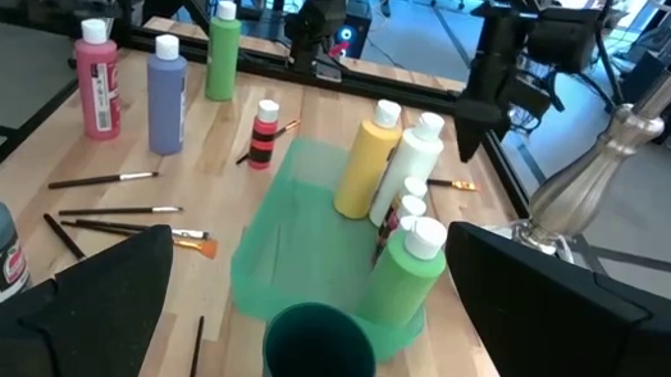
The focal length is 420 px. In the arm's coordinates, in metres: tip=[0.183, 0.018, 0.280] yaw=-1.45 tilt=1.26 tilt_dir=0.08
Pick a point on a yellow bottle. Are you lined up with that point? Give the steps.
Yellow bottle: pixel (378, 134)
Spot straight below the gripper: below the image
Gap right in the image ≈ 0.122 m
Gap up in the image ≈ 0.324 m
Image right, in the arm's axes = (cos(yaw), sin(yaw)) = (cos(-1.45), sin(-1.45)) = (0.121, -0.993)
Image up, in the arm's axes = (-sin(yaw), cos(yaw)) = (0.993, 0.121)
Move = gap right · image right + gap up · image up = 0.122 · (0.121, -0.993) + 0.324 · (0.993, 0.121) = (0.336, -0.082) m
New position = tip + move = (0.183, 0.018) + (0.336, -0.082) = (0.519, -0.064) m
Distance to move = √(0.336² + (-0.082)²) = 0.346 m
Lined up (within 0.02 m)? 0.346 ≥ 0.02, so no
